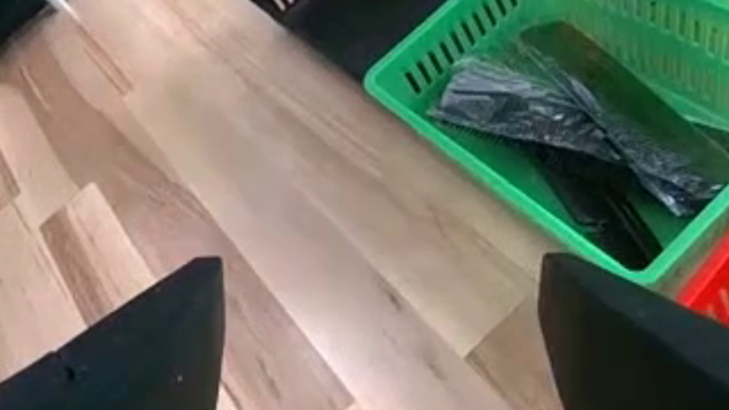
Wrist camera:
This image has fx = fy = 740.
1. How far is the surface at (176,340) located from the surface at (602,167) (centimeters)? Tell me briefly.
Somewhere around 25.3 cm.
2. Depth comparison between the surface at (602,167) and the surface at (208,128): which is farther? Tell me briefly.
I'd go with the surface at (208,128).
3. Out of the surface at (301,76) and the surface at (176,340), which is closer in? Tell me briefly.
The surface at (176,340) is in front.
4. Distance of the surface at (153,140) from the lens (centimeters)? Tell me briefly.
44.8 cm or so.
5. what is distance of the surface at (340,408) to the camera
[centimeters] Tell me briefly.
It's roughly 31.4 cm from the lens.
